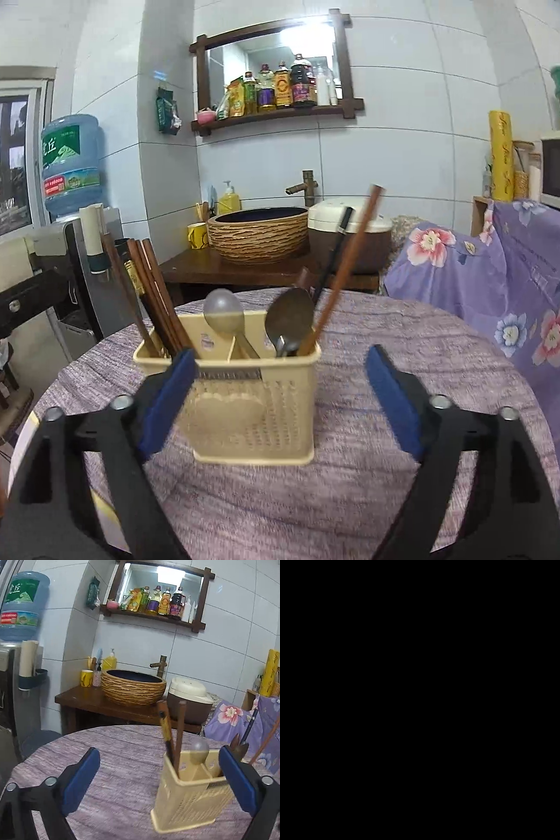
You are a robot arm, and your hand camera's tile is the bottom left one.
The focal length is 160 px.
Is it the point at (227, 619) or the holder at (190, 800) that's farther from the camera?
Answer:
the point at (227, 619)
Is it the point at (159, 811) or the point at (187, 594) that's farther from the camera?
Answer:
the point at (187, 594)
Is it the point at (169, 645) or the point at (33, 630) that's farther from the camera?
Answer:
the point at (169, 645)
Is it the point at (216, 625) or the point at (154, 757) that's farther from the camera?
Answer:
the point at (216, 625)
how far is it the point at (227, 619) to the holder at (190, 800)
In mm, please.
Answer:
1258mm
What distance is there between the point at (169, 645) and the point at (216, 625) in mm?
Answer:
396mm
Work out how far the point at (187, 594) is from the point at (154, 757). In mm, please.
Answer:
1143mm
